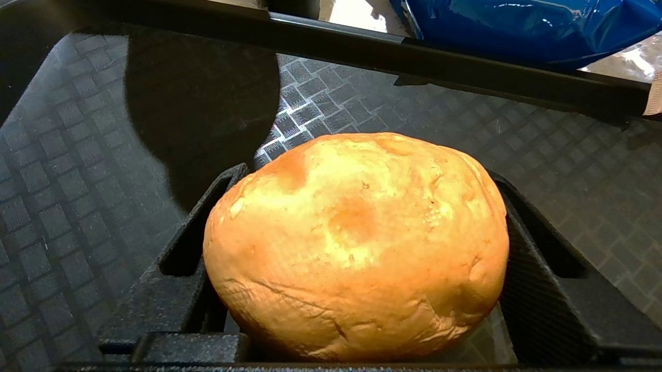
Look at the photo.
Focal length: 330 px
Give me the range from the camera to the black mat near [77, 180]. I'd estimate 13.1 centimeters.
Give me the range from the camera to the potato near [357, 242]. I'd estimate 6.3 centimeters.
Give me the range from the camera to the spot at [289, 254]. I'd estimate 6.4 centimeters.
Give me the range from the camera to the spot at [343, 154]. I'd estimate 7.2 centimeters.
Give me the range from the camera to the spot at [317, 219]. I'd estimate 6.5 centimeters.
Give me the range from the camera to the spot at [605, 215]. I'd estimate 14.6 centimeters.
